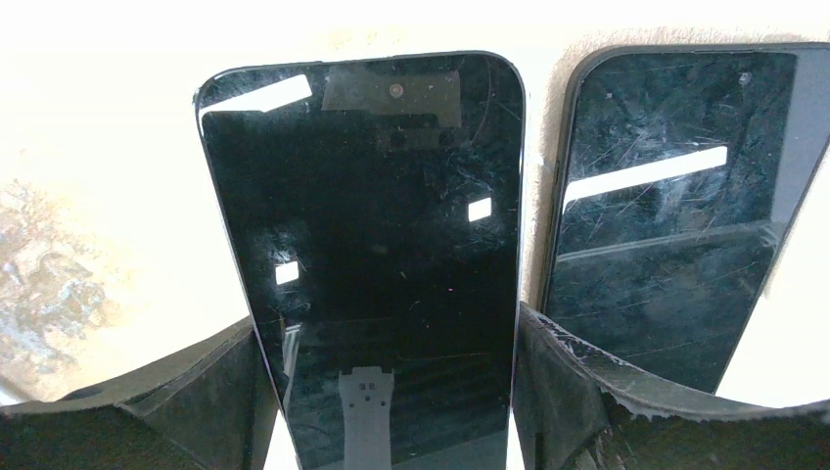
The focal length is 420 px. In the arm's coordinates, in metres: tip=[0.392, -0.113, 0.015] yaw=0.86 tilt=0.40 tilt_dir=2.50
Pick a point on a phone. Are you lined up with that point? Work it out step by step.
Phone: pixel (364, 149)
Spot straight below the gripper: (399, 310)
Offset right in the image ~ -0.004 m
Offset up in the image ~ 0.063 m
Image right, in the arm's axes = (cos(yaw), sin(yaw)) = (cos(0.86), sin(0.86)) = (0.652, 0.758)
Image up, in the arm's axes = (-sin(yaw), cos(yaw)) = (-0.758, 0.652)
Move = offset right * image right + offset up * image up = -0.004 * (0.652, 0.758) + 0.063 * (-0.758, 0.652) = (-0.050, 0.038) m
Goal = tip + move = (0.392, -0.113) + (-0.050, 0.038) = (0.342, -0.075) m
Length of the move = sqrt((-0.050)**2 + 0.038**2) = 0.063 m
Lined up (within 0.02 m)? 0.063 >= 0.02, so no
